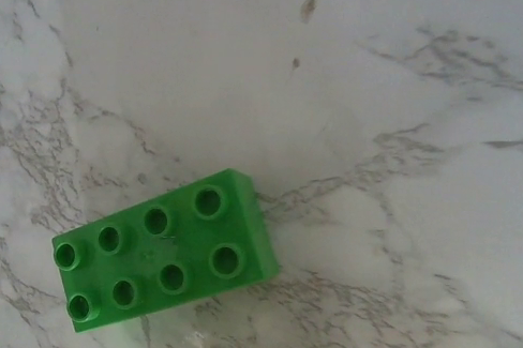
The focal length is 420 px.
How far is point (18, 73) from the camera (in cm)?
16.2
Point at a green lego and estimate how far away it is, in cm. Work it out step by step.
Pixel: (193, 243)
Endpoints: (145, 202), (178, 305)
Size in the image = √((178 - 145)² + (305 - 202)²) = 108 px
Real size ≈ 3.0 cm
Depth = focal length · real size / size in the image = 420 · 3.0 / 108 = 11.7 cm
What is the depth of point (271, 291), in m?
0.13
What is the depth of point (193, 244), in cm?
11.4
